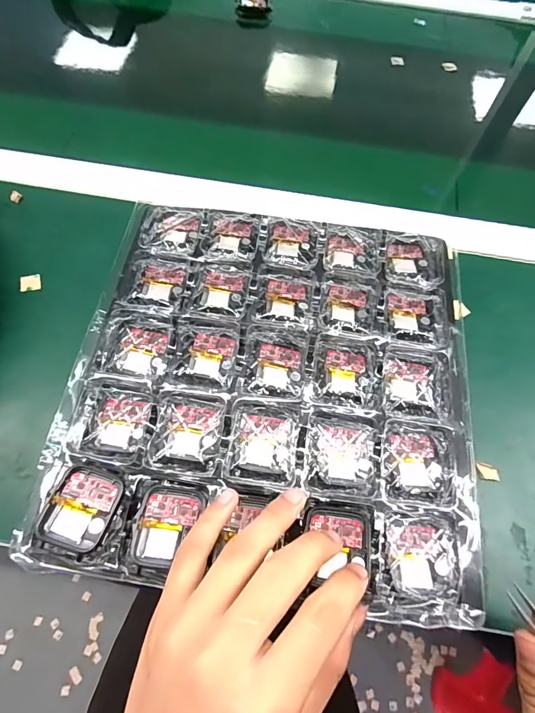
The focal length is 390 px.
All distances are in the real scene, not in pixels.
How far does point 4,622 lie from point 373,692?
77.9cm

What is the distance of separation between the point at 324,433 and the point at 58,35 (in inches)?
57.76

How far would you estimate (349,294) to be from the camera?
0.309 metres

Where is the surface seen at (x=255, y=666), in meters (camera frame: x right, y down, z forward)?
(-0.005, 0.124, 0.154)

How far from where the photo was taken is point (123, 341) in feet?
0.913

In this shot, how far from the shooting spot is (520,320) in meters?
0.342

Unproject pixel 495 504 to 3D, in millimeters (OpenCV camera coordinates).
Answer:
(161, 104, 270)

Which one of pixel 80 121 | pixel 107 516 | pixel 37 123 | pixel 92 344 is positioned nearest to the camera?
pixel 107 516

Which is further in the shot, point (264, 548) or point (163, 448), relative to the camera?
point (163, 448)

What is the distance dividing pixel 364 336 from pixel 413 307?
57 millimetres

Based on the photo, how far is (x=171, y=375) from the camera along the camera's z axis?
0.876 feet

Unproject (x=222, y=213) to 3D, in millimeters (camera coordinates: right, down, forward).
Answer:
(-39, -123, 332)

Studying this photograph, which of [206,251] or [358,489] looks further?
[206,251]

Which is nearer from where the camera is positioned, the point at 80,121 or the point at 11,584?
the point at 11,584

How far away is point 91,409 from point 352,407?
17.7 centimetres

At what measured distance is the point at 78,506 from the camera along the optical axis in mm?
224

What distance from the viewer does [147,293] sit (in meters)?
0.298

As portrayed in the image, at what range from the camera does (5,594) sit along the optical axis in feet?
2.689

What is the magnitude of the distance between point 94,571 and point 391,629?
2.818 feet

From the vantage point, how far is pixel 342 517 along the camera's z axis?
0.751 ft

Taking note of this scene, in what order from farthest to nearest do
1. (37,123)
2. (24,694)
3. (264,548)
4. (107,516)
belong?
1. (37,123)
2. (24,694)
3. (107,516)
4. (264,548)

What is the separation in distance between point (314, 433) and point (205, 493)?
0.259 ft

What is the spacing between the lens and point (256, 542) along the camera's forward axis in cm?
19.6
